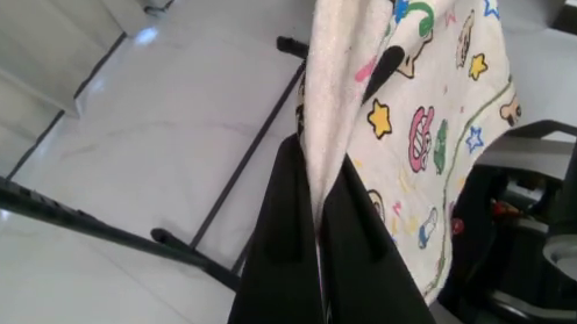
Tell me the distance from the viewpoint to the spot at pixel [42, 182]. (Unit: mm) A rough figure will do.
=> 1184 mm
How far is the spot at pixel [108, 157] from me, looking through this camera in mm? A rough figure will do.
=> 1185 mm
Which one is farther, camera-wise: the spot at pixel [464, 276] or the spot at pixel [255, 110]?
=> the spot at pixel [255, 110]
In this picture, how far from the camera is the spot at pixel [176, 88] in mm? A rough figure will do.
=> 1249 mm
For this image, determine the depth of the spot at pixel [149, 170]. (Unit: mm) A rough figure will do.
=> 1144 mm
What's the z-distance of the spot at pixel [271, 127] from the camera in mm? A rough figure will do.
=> 1131 mm
